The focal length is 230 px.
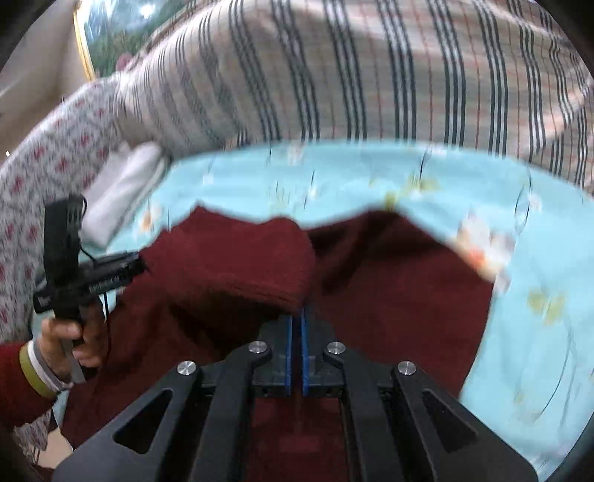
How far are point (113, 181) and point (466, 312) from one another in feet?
2.651

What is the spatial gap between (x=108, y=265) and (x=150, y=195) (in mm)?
424

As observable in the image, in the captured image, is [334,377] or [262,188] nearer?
[334,377]

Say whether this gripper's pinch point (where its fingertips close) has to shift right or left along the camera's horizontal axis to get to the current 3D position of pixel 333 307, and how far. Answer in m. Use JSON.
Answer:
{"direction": "right", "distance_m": 0.034}

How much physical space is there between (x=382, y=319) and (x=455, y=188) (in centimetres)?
19.6

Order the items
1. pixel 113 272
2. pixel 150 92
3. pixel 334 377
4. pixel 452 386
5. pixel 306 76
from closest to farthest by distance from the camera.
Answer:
pixel 334 377, pixel 452 386, pixel 113 272, pixel 306 76, pixel 150 92

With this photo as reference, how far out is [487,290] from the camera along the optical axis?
15.6 centimetres

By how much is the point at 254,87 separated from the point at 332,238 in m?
0.294

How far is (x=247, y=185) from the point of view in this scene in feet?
1.240

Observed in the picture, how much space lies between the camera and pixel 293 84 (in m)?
0.297

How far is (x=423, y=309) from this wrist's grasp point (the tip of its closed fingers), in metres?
0.123

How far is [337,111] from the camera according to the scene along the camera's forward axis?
0.309 meters

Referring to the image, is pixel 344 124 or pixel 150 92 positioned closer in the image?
pixel 344 124

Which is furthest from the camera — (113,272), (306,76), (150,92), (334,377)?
(150,92)

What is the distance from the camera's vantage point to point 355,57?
23.3 cm

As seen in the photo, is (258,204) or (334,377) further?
(258,204)

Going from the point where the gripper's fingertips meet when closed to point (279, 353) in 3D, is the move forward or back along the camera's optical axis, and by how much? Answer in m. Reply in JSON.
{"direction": "back", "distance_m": 0.051}

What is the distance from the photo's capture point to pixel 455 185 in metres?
0.238

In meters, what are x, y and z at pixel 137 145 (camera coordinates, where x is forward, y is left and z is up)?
(0.559, 0.499, 0.325)

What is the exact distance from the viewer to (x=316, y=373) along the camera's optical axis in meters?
0.069

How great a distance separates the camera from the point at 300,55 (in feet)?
0.837

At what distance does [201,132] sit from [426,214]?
1.516 feet

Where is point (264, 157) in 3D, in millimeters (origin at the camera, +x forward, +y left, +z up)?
(393, 54, 161)

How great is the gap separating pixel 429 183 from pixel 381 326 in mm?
198

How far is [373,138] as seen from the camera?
0.315 meters

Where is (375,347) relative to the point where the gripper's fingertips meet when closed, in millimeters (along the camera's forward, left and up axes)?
(40, -66, -46)

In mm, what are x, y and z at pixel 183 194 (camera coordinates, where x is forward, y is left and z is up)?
(437, 231, 110)
